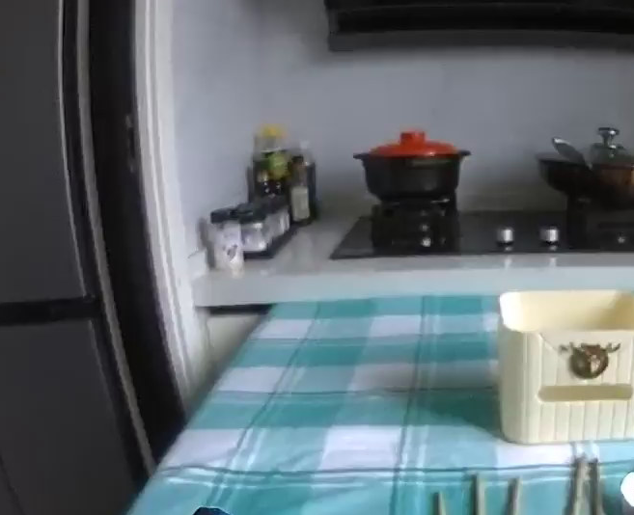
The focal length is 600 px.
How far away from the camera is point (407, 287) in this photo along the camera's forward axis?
3.361 ft

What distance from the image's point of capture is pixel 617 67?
54.20 inches

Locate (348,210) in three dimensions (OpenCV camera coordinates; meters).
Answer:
(0.083, -0.125, 1.611)

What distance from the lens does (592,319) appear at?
62.6 cm

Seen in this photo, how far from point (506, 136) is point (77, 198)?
104.6 centimetres

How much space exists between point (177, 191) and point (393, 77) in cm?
72.1

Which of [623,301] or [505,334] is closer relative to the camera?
[505,334]

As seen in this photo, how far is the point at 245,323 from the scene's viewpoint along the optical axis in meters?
1.112

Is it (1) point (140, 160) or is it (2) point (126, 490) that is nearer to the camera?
(1) point (140, 160)

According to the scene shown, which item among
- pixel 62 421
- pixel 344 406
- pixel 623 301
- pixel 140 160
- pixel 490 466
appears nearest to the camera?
pixel 490 466

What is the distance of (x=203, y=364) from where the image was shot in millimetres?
1122

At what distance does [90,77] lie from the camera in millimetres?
982

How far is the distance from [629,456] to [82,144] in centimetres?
98.7

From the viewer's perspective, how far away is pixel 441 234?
1.230 m

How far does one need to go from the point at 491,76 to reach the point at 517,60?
0.267 ft

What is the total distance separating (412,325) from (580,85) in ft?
2.980

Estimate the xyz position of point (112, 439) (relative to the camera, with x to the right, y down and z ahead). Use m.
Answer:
(-0.443, 0.351, 1.156)

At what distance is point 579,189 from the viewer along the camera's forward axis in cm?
114.1

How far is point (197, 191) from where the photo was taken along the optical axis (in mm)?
1164

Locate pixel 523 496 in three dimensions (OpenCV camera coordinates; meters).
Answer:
(0.179, 0.213, 0.478)

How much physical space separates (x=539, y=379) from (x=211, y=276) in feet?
2.359

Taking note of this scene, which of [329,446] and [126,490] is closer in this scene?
[329,446]

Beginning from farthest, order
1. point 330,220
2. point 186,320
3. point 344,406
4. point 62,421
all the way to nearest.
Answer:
point 330,220
point 62,421
point 186,320
point 344,406
